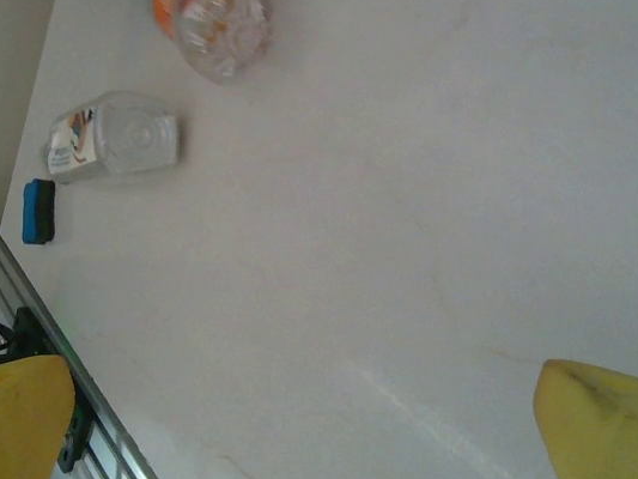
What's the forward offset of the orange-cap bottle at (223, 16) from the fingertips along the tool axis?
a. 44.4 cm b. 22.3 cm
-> b
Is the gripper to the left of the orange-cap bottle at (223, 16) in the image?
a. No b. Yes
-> a
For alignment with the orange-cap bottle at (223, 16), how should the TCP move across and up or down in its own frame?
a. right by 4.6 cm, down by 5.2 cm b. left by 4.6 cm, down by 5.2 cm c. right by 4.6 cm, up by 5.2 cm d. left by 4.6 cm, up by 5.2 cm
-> d
